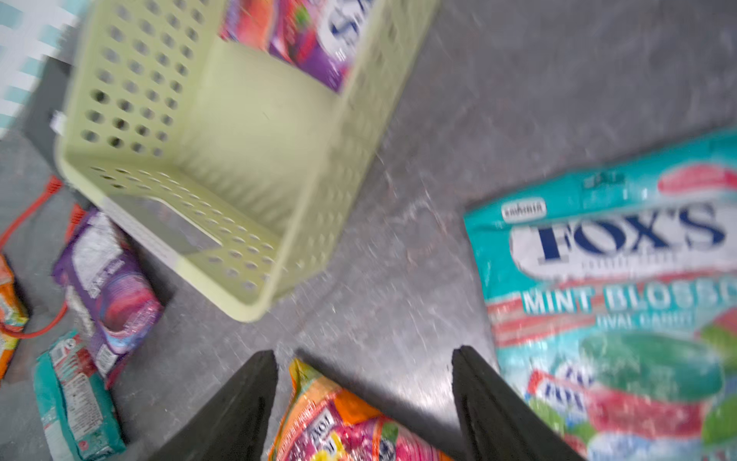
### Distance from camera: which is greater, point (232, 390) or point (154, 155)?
point (154, 155)

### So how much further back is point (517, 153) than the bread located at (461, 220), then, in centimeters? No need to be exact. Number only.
Not in view.

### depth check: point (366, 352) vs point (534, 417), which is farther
point (366, 352)

